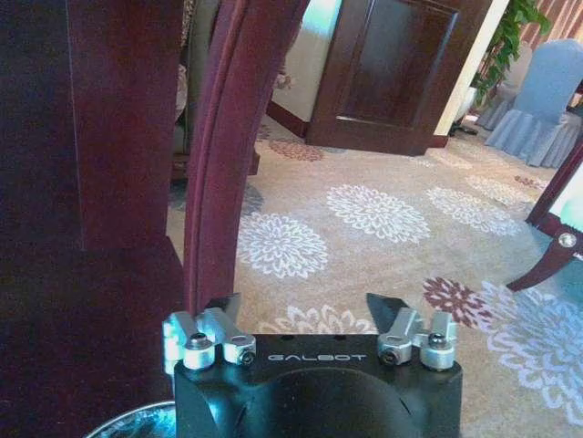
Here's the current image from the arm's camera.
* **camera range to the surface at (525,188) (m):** 2.2
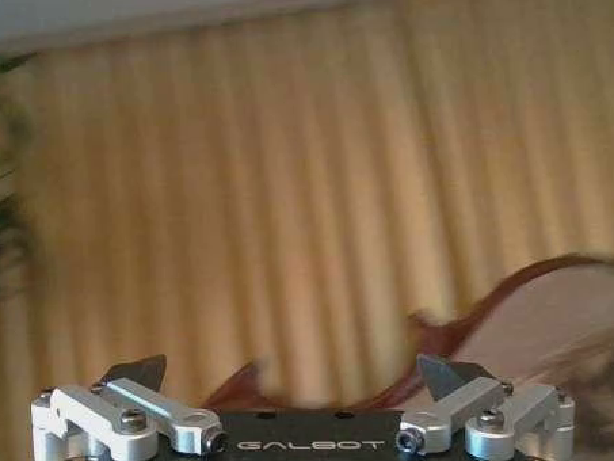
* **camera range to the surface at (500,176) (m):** 1.7
